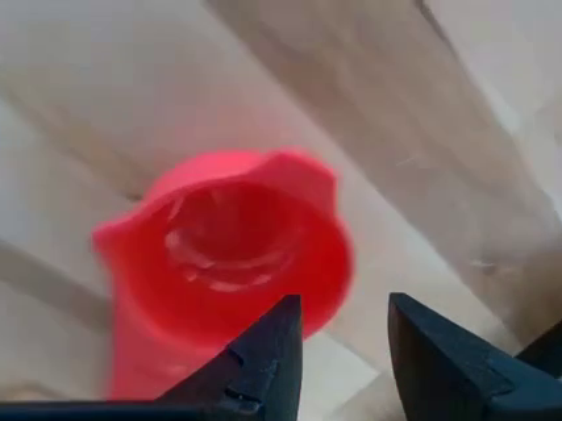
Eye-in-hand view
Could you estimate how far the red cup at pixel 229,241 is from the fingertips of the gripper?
4.6 cm
